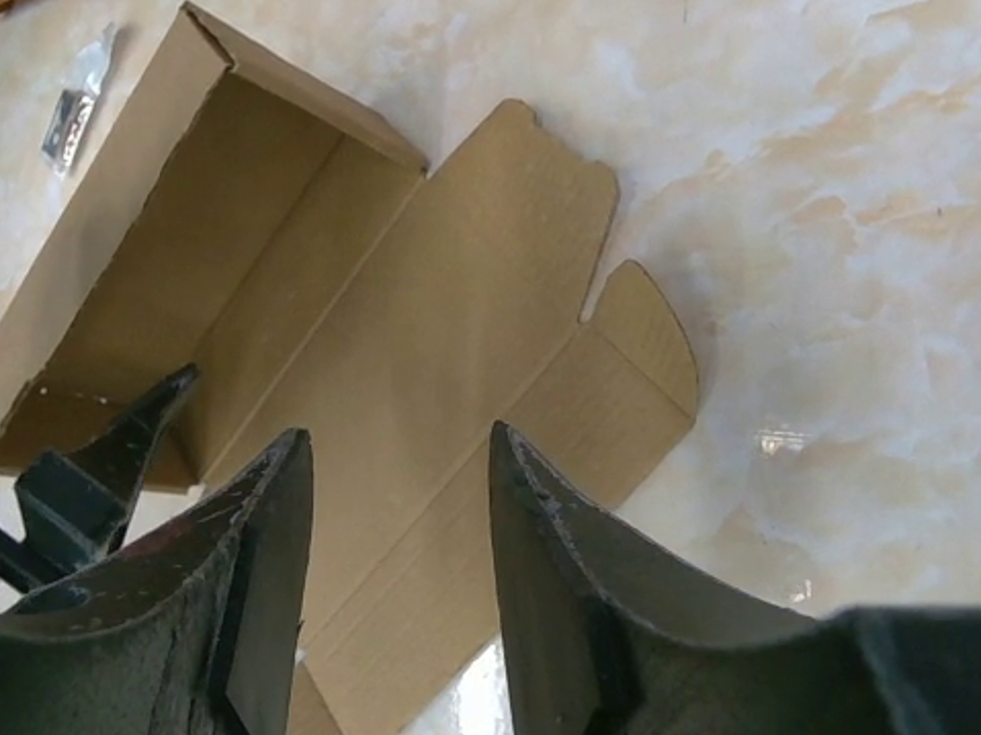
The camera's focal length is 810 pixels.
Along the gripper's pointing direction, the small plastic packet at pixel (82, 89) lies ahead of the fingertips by 13.2 inches.
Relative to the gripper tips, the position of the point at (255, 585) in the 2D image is lower.
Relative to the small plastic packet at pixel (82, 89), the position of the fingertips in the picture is lower.
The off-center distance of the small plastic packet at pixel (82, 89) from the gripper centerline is 7.7 inches to the left.
